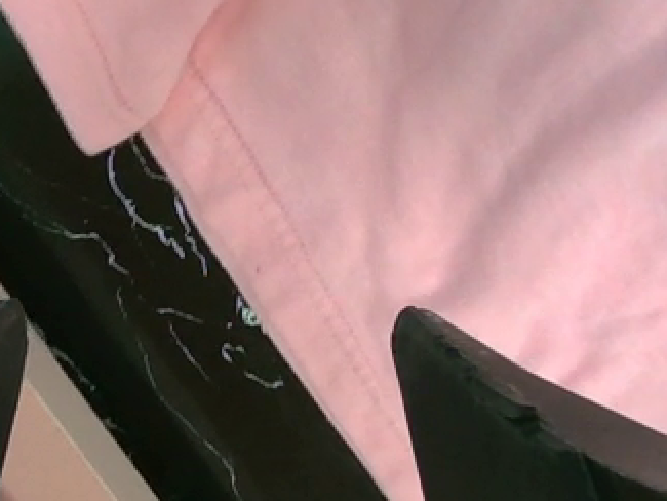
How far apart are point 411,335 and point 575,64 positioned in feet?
0.270

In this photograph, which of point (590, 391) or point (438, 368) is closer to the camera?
point (438, 368)

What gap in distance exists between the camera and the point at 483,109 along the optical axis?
7.83 inches

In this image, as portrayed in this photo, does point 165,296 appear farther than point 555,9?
Yes

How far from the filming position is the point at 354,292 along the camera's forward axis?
23.5 cm

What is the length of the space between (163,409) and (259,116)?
4.85 inches

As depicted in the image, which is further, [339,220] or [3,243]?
[3,243]

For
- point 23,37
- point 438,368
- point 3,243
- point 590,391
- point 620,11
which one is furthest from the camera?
point 3,243

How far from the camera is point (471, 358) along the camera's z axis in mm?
117

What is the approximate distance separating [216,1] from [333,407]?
0.129 metres

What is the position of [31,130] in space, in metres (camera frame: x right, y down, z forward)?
(-0.098, -0.039, 0.249)

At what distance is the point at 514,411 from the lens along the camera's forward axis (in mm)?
98

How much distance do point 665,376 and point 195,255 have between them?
13.4cm

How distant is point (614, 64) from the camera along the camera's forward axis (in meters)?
0.185

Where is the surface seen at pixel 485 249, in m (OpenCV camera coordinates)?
(0.039, 0.000, 0.215)

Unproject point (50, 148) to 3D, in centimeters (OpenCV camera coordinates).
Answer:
(-9.2, -3.3, 24.9)

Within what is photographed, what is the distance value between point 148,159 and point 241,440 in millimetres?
105

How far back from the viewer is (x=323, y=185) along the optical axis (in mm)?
223

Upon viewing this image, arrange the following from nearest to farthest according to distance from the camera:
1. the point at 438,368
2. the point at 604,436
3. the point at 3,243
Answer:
the point at 604,436, the point at 438,368, the point at 3,243

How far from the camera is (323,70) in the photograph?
8.16 inches

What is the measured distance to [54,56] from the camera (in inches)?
8.15

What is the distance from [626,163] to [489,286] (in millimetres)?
47

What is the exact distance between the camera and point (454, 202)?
21.2 centimetres
